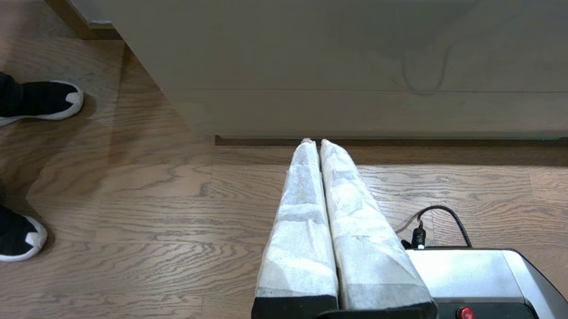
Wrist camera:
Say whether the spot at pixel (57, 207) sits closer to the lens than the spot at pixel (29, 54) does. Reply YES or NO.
YES
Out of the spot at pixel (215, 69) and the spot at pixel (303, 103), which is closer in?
The spot at pixel (215, 69)
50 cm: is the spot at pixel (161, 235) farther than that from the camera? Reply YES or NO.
YES
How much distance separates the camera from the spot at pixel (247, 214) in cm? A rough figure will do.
Approximately 93 cm
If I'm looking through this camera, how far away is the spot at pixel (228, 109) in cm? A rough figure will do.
Approximately 74 cm
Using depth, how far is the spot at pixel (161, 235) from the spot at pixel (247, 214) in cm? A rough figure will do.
Approximately 24 cm
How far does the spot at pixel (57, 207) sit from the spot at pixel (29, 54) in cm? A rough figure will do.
Approximately 53 cm
